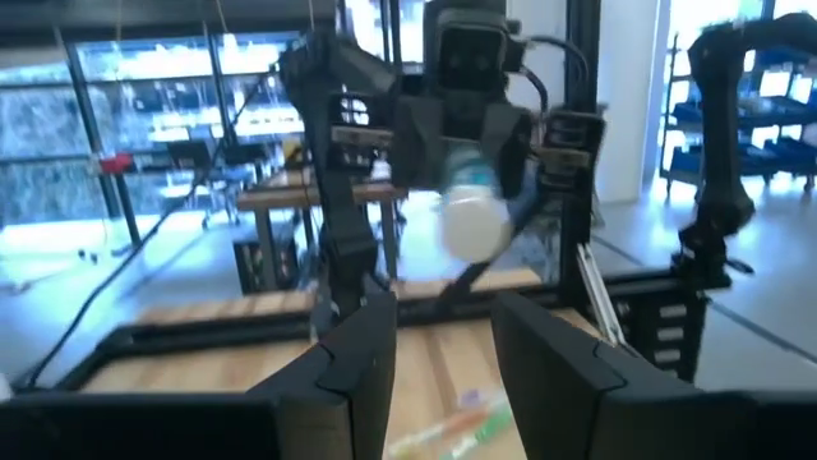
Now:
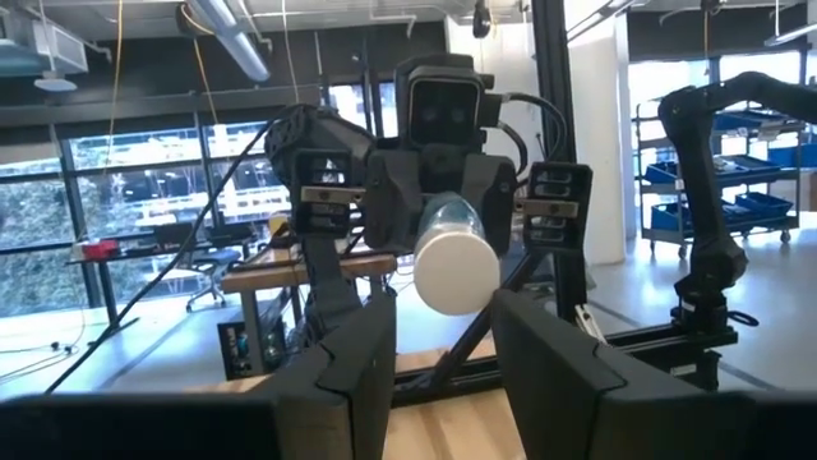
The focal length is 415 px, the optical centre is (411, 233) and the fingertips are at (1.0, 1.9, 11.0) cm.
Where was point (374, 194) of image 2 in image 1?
[401, 140]
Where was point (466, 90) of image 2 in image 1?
[492, 37]
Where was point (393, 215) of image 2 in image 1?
[418, 161]
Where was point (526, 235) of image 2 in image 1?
[538, 179]
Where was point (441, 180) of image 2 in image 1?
[462, 126]
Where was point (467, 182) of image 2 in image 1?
[487, 132]
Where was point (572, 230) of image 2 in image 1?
[582, 177]
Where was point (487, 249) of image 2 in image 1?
[501, 208]
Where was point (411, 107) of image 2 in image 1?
[438, 54]
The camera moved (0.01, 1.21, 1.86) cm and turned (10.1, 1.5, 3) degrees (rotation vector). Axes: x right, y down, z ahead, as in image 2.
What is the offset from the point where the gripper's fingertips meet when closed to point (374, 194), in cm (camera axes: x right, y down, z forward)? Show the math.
Same point in image 1: (401, 140)
Lens distortion: small
Without the rotation = (401, 140) rotated by (-10.1, -1.5, -3) degrees = (388, 215)
Parallax in y = 215 - 194 = 21 px
Pixels from centre = 215 - 233 = -18 px
Depth = (focal length * move down - pixels from centre * move ahead) / parallax = (415 * 1.21 - (-18) * 1.86) / 21 = (502.15 - (-33.48)) / 21 = 535.63 / 21 = 25.5 cm
Right of the camera = (x - centre x) * depth / focal length = (374 - 411) * 25.5 / 415 = -2.3 cm
Down from the camera = (y - centre y) * depth / focal length = (194 - 233) * 25.5 / 415 = -2.4 cm
From the fingertips = (right, down, depth) - fingertips = (-2.3, -2.4, 25.5) - (1.0, 1.9, 11.0) = (-3.3, -4.3, 14.5) cm
Between the fingers? no
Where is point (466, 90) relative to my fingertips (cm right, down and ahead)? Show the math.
Same point in image 1: (492, 37)
Lens distortion: small
Without the rotation = (492, 37) rotated by (-10.1, -1.5, -3) degrees = (468, 118)
Parallax in y = 118 - 90 = 28 px
Pixels from centre = 118 - 233 = -115 px
Depth = (focal length * move down - pixels from centre * move ahead) / parallax = (415 * 1.21 - (-115) * 1.86) / 28 = (502.15 - (-213.9)) / 28 = 716.05 / 28 = 25.6 cm
Right of the camera = (x - centre x) * depth / focal length = (466 - 411) * 25.6 / 415 = 3.4 cm
Down from the camera = (y - centre y) * depth / focal length = (90 - 233) * 25.6 / 415 = -8.8 cm
From the fingertips = (right, down, depth) - fingertips = (3.4, -8.8, 25.6) - (1.0, 1.9, 11.0) = (2.4, -10.7, 14.6) cm
Between the fingers? no
